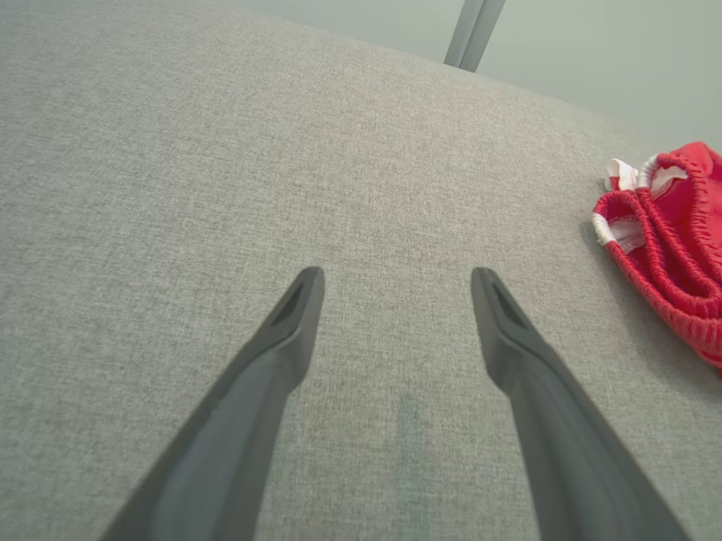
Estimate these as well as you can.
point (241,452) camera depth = 6 cm
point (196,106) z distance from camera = 22 cm
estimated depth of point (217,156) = 20 cm
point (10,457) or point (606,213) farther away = point (606,213)
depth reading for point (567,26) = 62 cm
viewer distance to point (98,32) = 26 cm
